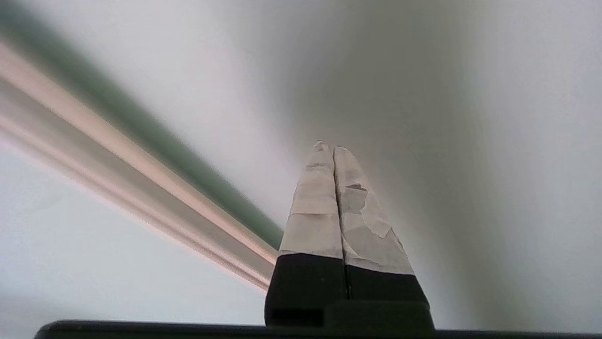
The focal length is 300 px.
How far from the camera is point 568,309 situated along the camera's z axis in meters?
0.39

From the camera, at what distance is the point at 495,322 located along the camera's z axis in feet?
1.40

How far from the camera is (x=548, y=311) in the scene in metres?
0.39

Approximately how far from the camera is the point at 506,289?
0.36m

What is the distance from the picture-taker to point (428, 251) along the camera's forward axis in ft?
0.99

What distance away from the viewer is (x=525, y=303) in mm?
381
